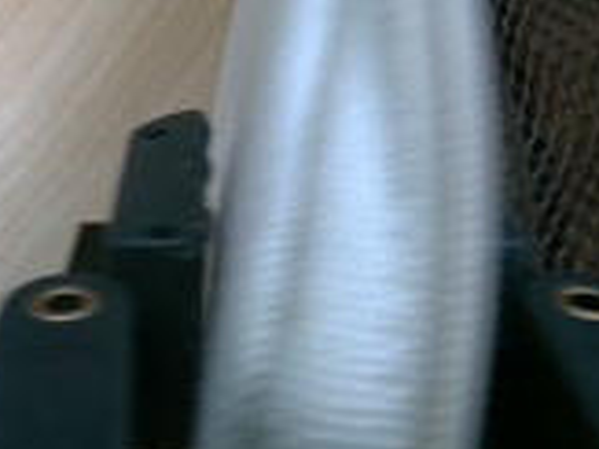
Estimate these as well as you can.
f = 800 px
I'm checking: the spot at (x=306, y=126) further than 8.7 in from the camera? No
Estimate the true distance between the spot at (x=391, y=417) and the spot at (x=508, y=355). Give it in inches. Answer in a sentence. The spot at (x=391, y=417) and the spot at (x=508, y=355) are 0.5 in apart.
Please tell me the depth of the spot at (x=339, y=226) as seen from the camera. Give it in inches. Answer in a sentence. Relative to the camera, the spot at (x=339, y=226) sits at a depth of 3.5 in.
